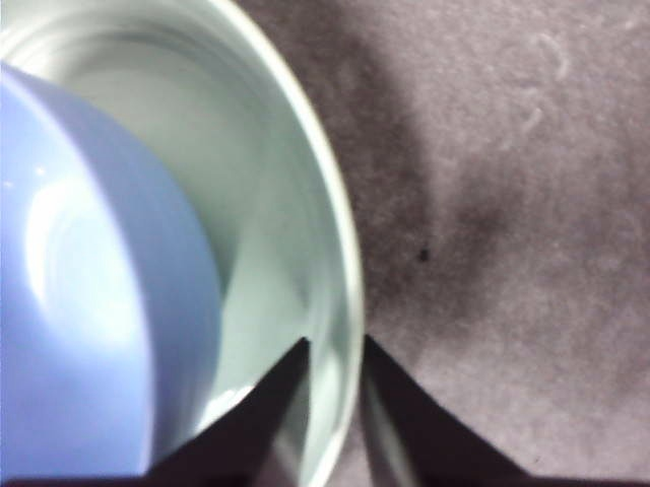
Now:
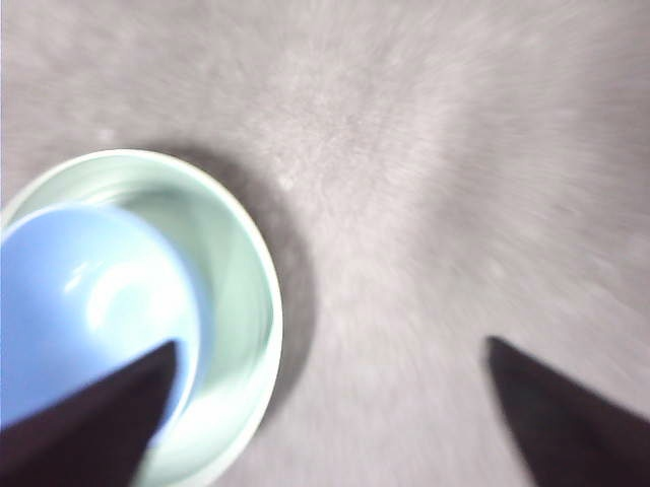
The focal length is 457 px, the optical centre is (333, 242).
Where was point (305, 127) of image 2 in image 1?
out of view
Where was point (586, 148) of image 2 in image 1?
out of view
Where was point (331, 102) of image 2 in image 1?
out of view
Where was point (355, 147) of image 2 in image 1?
out of view
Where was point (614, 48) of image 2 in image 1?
out of view
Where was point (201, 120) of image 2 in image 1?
out of view
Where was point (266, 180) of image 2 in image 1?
out of view
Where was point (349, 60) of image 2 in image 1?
out of view
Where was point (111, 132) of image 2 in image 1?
out of view
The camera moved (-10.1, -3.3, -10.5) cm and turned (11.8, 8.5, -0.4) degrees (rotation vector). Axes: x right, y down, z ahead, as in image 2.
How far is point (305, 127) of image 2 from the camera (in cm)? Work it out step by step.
Same point in image 1: out of view, so can't triangulate
Depth by eye ≈ 26.1 cm
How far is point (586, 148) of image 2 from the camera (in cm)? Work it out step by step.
Same point in image 1: out of view, so can't triangulate
Depth by eye ≈ 23.0 cm
